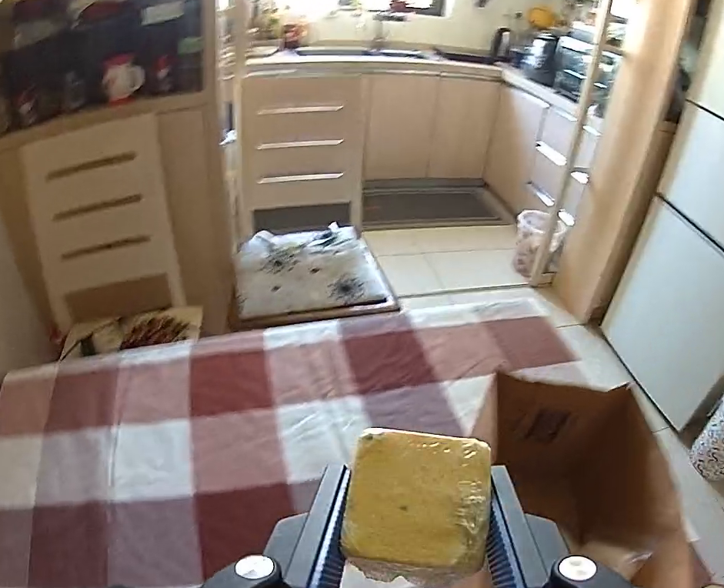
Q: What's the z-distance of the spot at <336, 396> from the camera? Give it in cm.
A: About 56cm from the camera.
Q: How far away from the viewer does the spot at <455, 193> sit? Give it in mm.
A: I'd say 2788mm.
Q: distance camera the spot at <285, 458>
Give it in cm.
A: 49cm, roughly.
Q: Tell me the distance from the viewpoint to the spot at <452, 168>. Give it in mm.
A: Maybe 2782mm.
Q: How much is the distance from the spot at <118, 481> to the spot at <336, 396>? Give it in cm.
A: My estimate is 28cm.
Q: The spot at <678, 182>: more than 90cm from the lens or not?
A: yes
